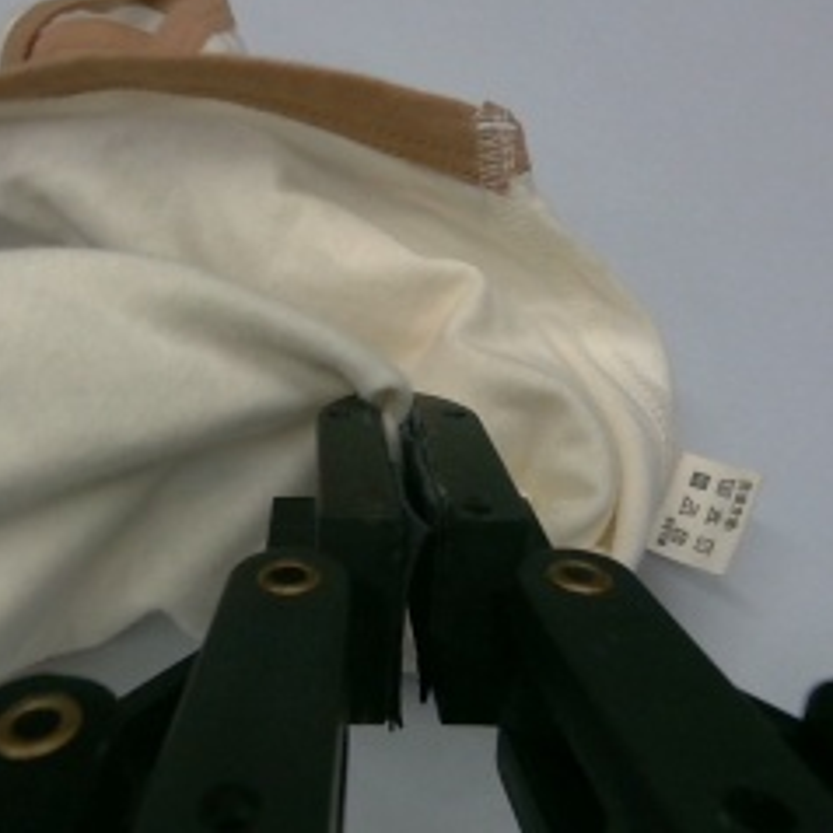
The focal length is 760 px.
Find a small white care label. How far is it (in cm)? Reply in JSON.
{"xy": [705, 512], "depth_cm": 13.2}
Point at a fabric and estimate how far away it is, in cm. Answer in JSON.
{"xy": [383, 372], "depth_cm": 10.8}
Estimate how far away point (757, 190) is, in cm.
20.2
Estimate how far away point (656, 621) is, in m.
0.066
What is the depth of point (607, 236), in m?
0.193
